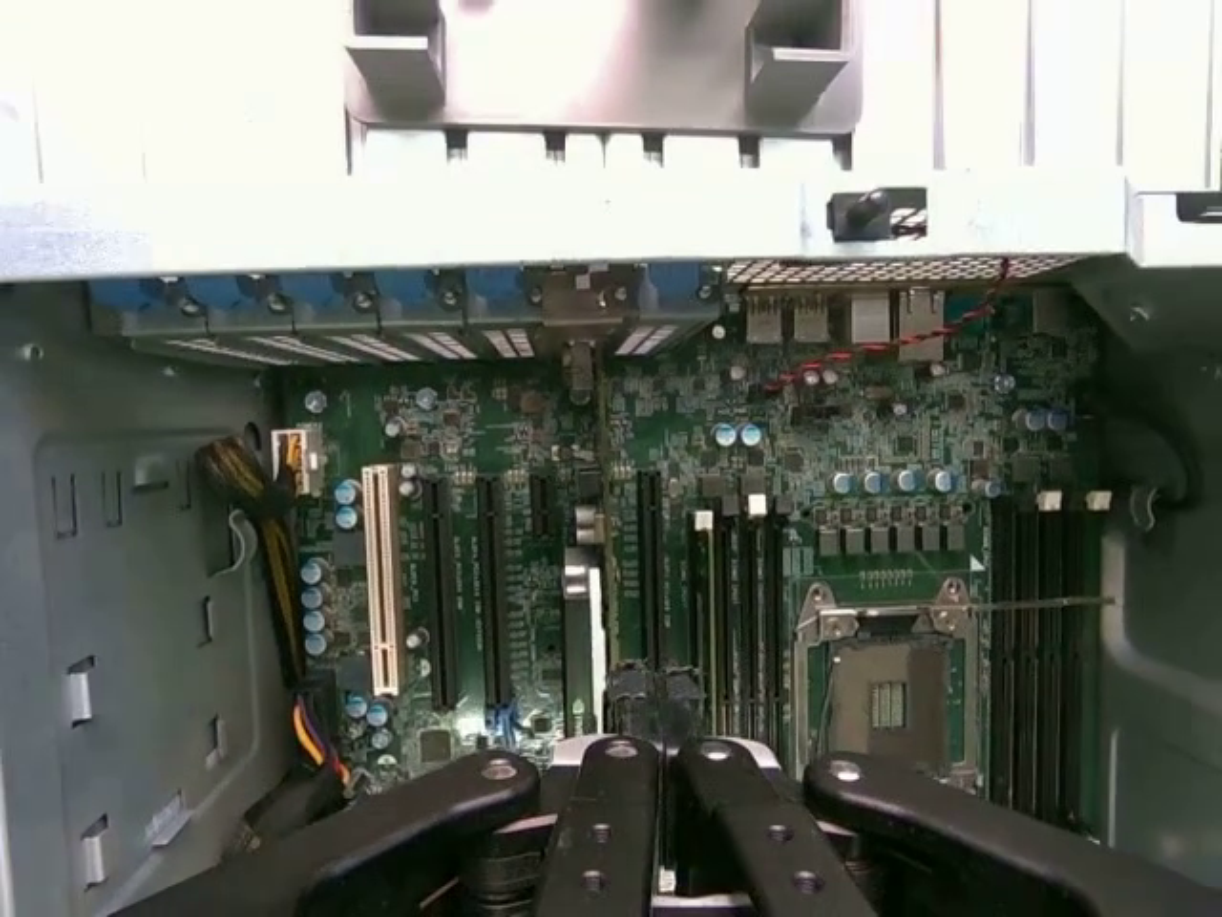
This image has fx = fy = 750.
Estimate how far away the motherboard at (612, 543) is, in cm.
29.9
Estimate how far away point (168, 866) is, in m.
0.202
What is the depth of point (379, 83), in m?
0.280
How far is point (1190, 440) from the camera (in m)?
0.265
